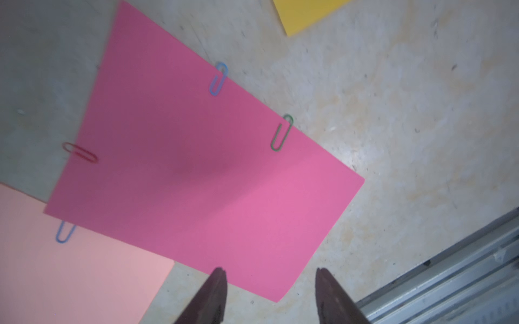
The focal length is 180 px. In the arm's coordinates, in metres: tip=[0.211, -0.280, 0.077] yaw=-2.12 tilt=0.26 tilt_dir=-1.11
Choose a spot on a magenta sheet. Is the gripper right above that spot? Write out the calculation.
Magenta sheet: pixel (196, 182)
Going straight down, the gripper lands at: (255, 215)
Gap right in the image ≈ -0.046 m
Gap up in the image ≈ 0.029 m
Image right, in the arm's axes = (cos(yaw), sin(yaw)) = (cos(-2.12), sin(-2.12)) = (-0.522, -0.853)
Image up, in the arm's axes = (-sin(yaw), cos(yaw)) = (0.853, -0.522)
Move = gap right × image right + gap up × image up = -0.046 × (-0.522, -0.853) + 0.029 × (0.853, -0.522) = (0.049, 0.024) m
Goal = tip + move = (0.211, -0.280) + (0.049, 0.024) = (0.260, -0.256) m
Length of the move = √(0.049² + 0.024²) = 0.055 m
Lined up (within 0.02 m)? 0.055 ≥ 0.02, so no
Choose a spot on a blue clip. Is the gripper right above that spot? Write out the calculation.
Blue clip: pixel (218, 79)
Going straight down, the gripper lands at: (255, 215)
Gap right in the image ≈ -0.024 m
Gap up in the image ≈ 0.099 m
Image right, in the arm's axes = (cos(yaw), sin(yaw)) = (cos(-2.12), sin(-2.12)) = (-0.522, -0.853)
Image up, in the arm's axes = (-sin(yaw), cos(yaw)) = (0.853, -0.522)
Move = gap right × image right + gap up × image up = -0.024 × (-0.522, -0.853) + 0.099 × (0.853, -0.522) = (0.097, -0.031) m
Goal = tip + move = (0.211, -0.280) + (0.097, -0.031) = (0.308, -0.311) m
Length of the move = √(0.097² + (-0.031)²) = 0.102 m
Lined up (within 0.02 m)? 0.102 ≥ 0.02, so no
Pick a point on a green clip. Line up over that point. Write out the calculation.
Green clip: pixel (282, 133)
Going straight down, the gripper lands at: (255, 215)
Gap right in the image ≈ 0.021 m
Gap up in the image ≈ 0.065 m
Image right, in the arm's axes = (cos(yaw), sin(yaw)) = (cos(-2.12), sin(-2.12)) = (-0.522, -0.853)
Image up, in the arm's axes = (-sin(yaw), cos(yaw)) = (0.853, -0.522)
Move = gap right × image right + gap up × image up = 0.021 × (-0.522, -0.853) + 0.065 × (0.853, -0.522) = (0.044, -0.052) m
Goal = tip + move = (0.211, -0.280) + (0.044, -0.052) = (0.255, -0.332) m
Length of the move = √(0.044² + (-0.052)²) = 0.068 m
Already lined up (within 0.02 m)? 0.068 ≥ 0.02, so no
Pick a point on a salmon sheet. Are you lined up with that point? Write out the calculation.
Salmon sheet: pixel (70, 266)
Going straight down, the gripper lands at: (255, 215)
Gap right in the image ≈ -0.152 m
Gap up in the image ≈ -0.033 m
Image right, in the arm's axes = (cos(yaw), sin(yaw)) = (cos(-2.12), sin(-2.12)) = (-0.522, -0.853)
Image up, in the arm's axes = (-sin(yaw), cos(yaw)) = (0.853, -0.522)
Move = gap right × image right + gap up × image up = -0.152 × (-0.522, -0.853) + (-0.033) × (0.853, -0.522) = (0.051, 0.147) m
Goal = tip + move = (0.211, -0.280) + (0.051, 0.147) = (0.262, -0.133) m
Length of the move = √(0.051² + 0.147²) = 0.156 m
Lined up (within 0.02 m)? 0.156 ≥ 0.02, so no
